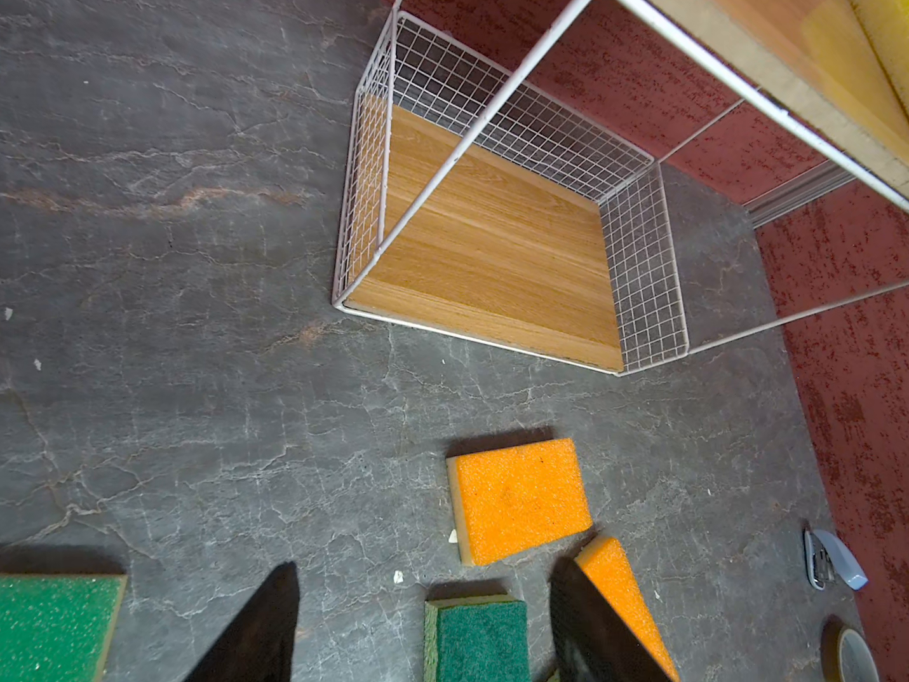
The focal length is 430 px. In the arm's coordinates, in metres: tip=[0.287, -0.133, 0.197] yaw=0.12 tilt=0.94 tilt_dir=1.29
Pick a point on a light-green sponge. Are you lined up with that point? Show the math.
Light-green sponge: pixel (4, 639)
Going straight down, the gripper lands at: (266, 547)
Gap right in the picture: about -0.103 m
Gap up in the picture: about -0.029 m
Picture right, in the arm's axes = (cos(yaw), sin(yaw)) = (cos(0.12), sin(0.12)) = (0.993, 0.120)
Picture up, in the arm's axes = (-sin(yaw), cos(yaw)) = (-0.120, 0.993)
Move = gap right * picture right + gap up * picture up = -0.103 * (0.993, 0.120) + (-0.029) * (-0.120, 0.993) = (-0.099, -0.041) m
Target = tip + move = (0.287, -0.133) + (-0.099, -0.041) = (0.188, -0.174) m
Distance to move = sqrt((-0.099)^2 + (-0.041)^2) = 0.107 m
Lined up (within 0.02 m)? 0.107 >= 0.02, so no
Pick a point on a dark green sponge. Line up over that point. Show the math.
Dark green sponge: pixel (478, 674)
Going straight down, the gripper lands at: (266, 547)
Gap right in the picture: about 0.132 m
Gap up in the picture: about -0.070 m
Picture right, in the arm's axes = (cos(yaw), sin(yaw)) = (cos(0.12), sin(0.12)) = (0.993, 0.120)
Picture up, in the arm's axes = (-sin(yaw), cos(yaw)) = (-0.120, 0.993)
Move = gap right * picture right + gap up * picture up = 0.132 * (0.993, 0.120) + (-0.070) * (-0.120, 0.993) = (0.139, -0.054) m
Target = tip + move = (0.287, -0.133) + (0.139, -0.054) = (0.426, -0.187) m
Distance to move = sqrt(0.139^2 + (-0.054)^2) = 0.149 m
Lined up before moving (within 0.02 m)? 0.149 >= 0.02, so no
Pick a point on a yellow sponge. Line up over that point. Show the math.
Yellow sponge: pixel (516, 489)
Going straight down, the gripper lands at: (266, 547)
Gap right in the picture: about 0.171 m
Gap up in the picture: about 0.033 m
Picture right, in the arm's axes = (cos(yaw), sin(yaw)) = (cos(0.12), sin(0.12)) = (0.993, 0.120)
Picture up, in the arm's axes = (-sin(yaw), cos(yaw)) = (-0.120, 0.993)
Move = gap right * picture right + gap up * picture up = 0.171 * (0.993, 0.120) + 0.033 * (-0.120, 0.993) = (0.166, 0.053) m
Target = tip + move = (0.287, -0.133) + (0.166, 0.053) = (0.453, -0.080) m
Distance to move = sqrt(0.166^2 + 0.053^2) = 0.174 m
Lined up before moving (within 0.02 m)? 0.174 >= 0.02, so no
